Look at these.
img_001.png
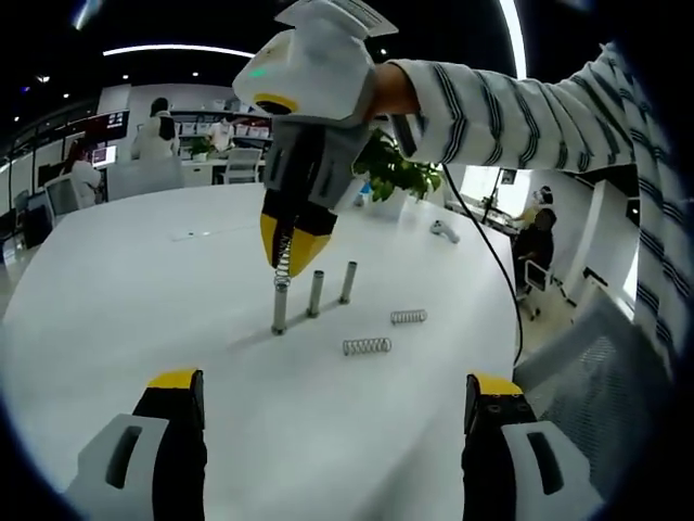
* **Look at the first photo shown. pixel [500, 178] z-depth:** 2.25 meters.
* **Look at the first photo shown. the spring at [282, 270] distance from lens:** 0.20 meters.
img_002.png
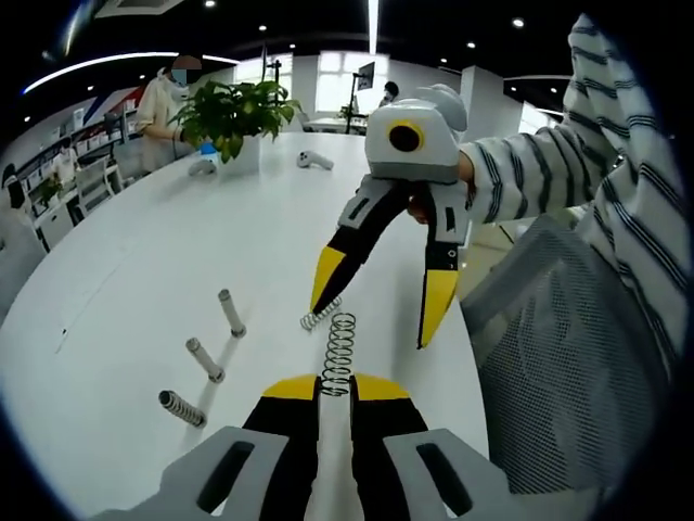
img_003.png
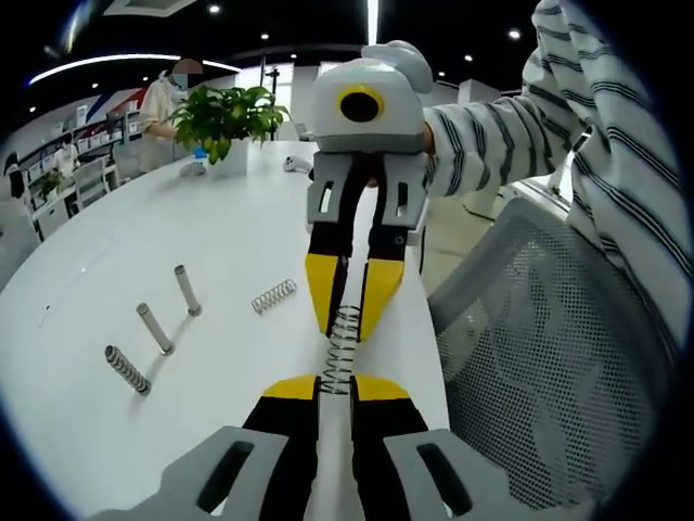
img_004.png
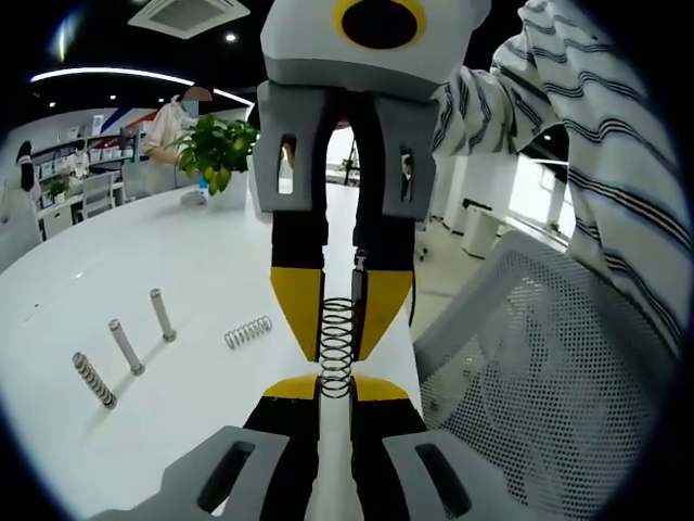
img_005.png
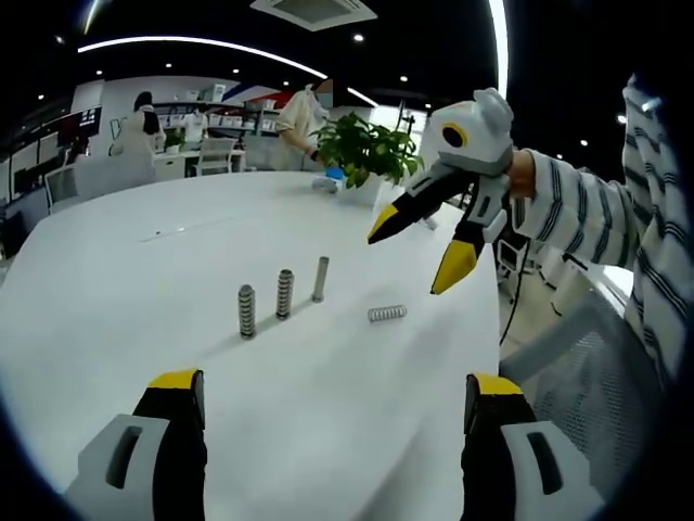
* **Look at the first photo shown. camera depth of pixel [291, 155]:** 0.16 meters.
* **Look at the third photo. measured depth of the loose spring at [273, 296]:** 0.24 meters.
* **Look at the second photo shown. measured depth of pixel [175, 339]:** 0.20 meters.
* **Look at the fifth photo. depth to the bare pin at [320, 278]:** 0.27 meters.
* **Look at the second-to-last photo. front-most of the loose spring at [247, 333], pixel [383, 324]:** Pixel [383, 324].
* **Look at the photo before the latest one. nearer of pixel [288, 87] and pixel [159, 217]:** Pixel [288, 87].
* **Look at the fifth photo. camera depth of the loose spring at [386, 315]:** 0.28 meters.
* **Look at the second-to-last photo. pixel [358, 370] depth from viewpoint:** 0.20 meters.
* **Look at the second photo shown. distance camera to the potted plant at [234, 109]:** 0.46 meters.
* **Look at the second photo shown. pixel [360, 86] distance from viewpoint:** 2.11 meters.
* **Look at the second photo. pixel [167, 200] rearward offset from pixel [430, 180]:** 0.33 meters.
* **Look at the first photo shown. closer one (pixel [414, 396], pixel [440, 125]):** Pixel [440, 125].
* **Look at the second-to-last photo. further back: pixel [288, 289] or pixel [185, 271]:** Pixel [185, 271].
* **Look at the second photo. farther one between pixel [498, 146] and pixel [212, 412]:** Pixel [498, 146].
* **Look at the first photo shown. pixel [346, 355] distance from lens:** 0.23 meters.
